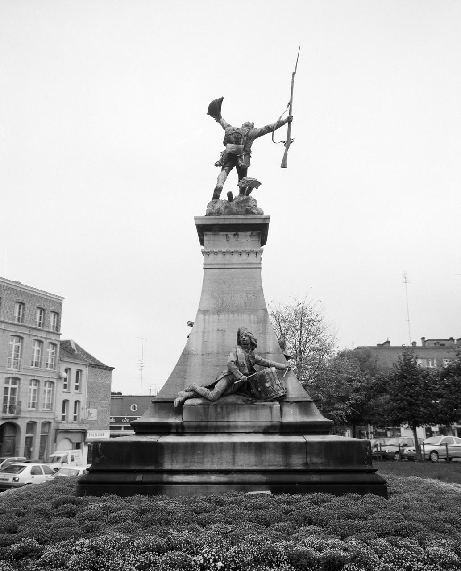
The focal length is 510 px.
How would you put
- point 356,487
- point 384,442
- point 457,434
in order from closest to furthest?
1. point 356,487
2. point 384,442
3. point 457,434

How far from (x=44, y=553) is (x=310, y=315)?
29.7 metres

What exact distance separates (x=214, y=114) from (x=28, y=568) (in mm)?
10654

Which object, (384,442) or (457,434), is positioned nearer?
(384,442)

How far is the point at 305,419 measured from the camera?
933cm

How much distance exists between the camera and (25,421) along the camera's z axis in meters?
41.4

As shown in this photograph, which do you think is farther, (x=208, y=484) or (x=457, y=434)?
(x=457, y=434)

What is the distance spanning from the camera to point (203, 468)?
27.6ft

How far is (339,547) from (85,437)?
155 feet

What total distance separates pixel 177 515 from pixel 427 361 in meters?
72.7

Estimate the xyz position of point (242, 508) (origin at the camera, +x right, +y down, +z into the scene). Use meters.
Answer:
(0.17, 3.04, 6.96)

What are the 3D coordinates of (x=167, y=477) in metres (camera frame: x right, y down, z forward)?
(-1.02, 3.12, 8.26)

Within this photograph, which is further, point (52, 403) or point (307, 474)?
point (52, 403)

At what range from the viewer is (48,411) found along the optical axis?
144ft

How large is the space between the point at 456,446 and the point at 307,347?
1027cm

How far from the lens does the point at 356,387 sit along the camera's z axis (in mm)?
37406

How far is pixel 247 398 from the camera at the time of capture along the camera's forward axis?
952cm

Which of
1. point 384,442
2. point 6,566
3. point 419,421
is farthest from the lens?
point 384,442

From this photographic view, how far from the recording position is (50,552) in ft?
17.3

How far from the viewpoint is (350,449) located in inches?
326

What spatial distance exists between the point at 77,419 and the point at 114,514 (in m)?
45.6

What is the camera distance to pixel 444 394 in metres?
33.9

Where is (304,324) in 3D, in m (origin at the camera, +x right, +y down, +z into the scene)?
(4.84, 2.58, 33.31)
